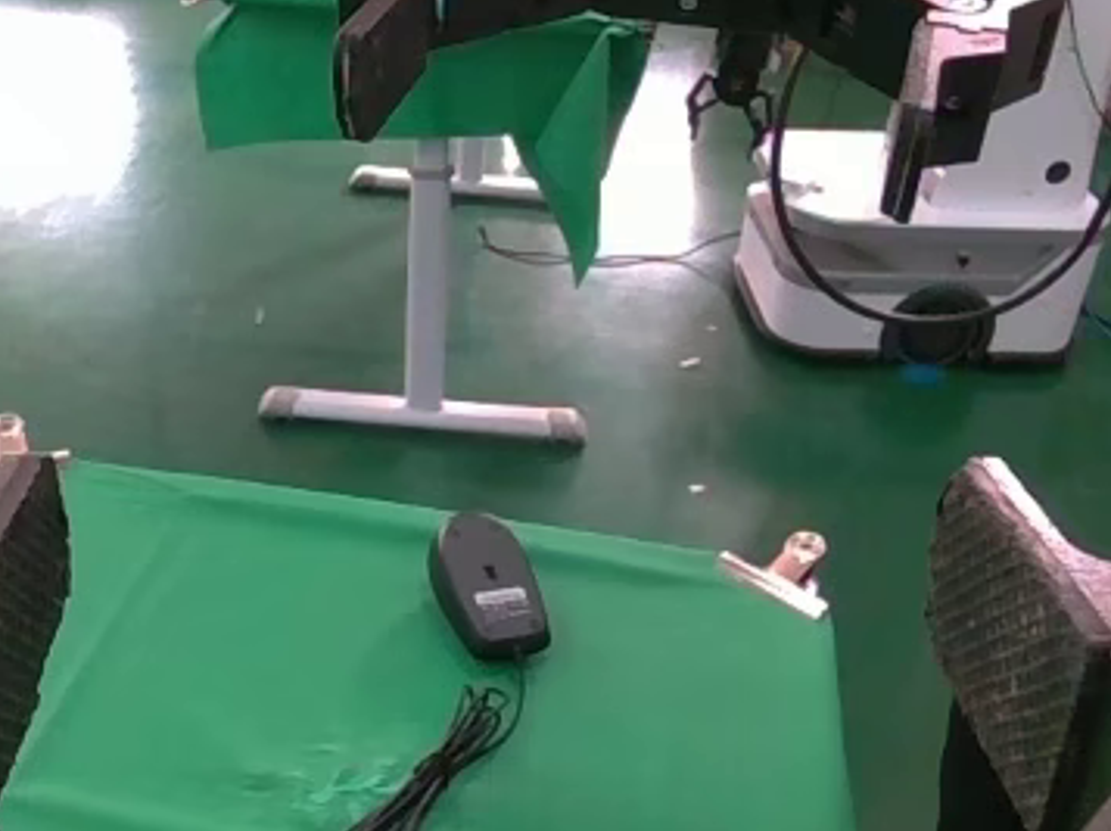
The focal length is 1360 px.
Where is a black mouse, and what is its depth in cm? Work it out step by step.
Pixel: (487, 586)
Endpoints: (441, 604), (534, 569)
Size in the image = sqrt((534 - 441)^2 + (604 - 569)^2) = 99 px
Physical size: about 6.4 cm
Depth = focal length * physical size / size in the image = 1360 * 6.4 / 99 = 87.9 cm
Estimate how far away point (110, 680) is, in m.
0.783
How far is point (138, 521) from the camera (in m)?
0.903
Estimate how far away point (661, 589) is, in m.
0.873
